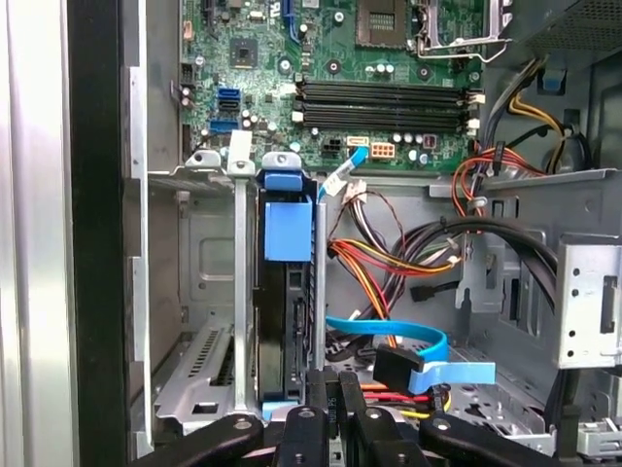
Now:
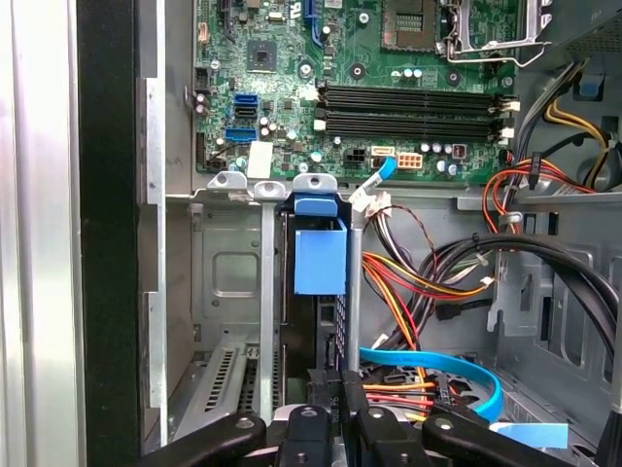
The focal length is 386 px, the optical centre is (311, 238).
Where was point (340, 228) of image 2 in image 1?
[306, 201]
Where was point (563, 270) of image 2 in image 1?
[520, 248]
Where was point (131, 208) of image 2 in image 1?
[117, 182]
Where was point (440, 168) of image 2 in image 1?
[412, 157]
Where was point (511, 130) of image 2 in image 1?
[477, 121]
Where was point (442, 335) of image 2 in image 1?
[416, 315]
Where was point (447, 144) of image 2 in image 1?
[418, 135]
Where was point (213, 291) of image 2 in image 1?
[199, 274]
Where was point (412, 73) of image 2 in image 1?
[385, 68]
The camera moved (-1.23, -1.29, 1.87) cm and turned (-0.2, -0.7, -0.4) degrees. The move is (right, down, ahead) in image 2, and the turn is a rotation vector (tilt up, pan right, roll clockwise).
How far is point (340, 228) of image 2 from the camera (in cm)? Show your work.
In image 1: (306, 201)
Lens distortion: small
Without the rotation = (306, 201) rotated by (0.2, 0.7, 0.4) degrees = (311, 200)
Shift in x = 311 - 340 = -29 px
Pixels from centre = 311 - 311 = 0 px
Depth = (focal length · move right - pixels from centre · move ahead) / shift = (386 · (-1.23) - 0 · 1.87) / (-29) = (-474.78 - 0) / (-29) = -474.78 / (-29) = 16.4 cm
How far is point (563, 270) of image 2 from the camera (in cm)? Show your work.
In image 1: (520, 248)
Lens distortion: small
Without the rotation = (520, 248) rotated by (0.2, 0.7, 0.4) degrees = (526, 248)
Shift in x = 526 - 563 = -37 px
Pixels from centre = 526 - 311 = 215 px
Depth = (focal length · move right - pixels from centre · move ahead) / shift = (386 · (-1.23) - 215 · 1.87) / (-37) = (-474.78 - 402.05) / (-37) = -876.83 / (-37) = 23.7 cm
